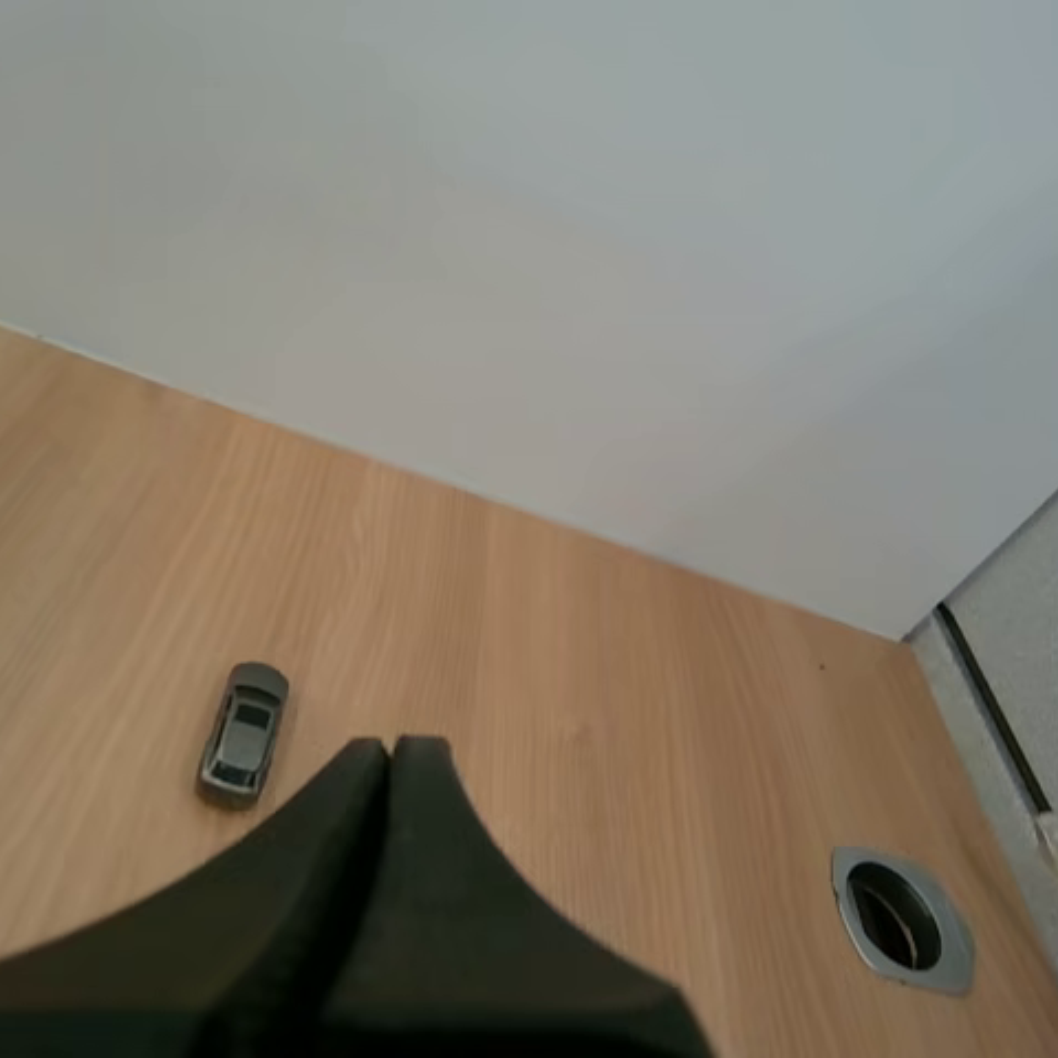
Operator: Tell me the distance from the viewpoint to the car. Answer in m. Digits only.
Robot: 0.334
Operator: Would you mind estimating how wide the car is? Answer in m. Digits only.
Robot: 0.024
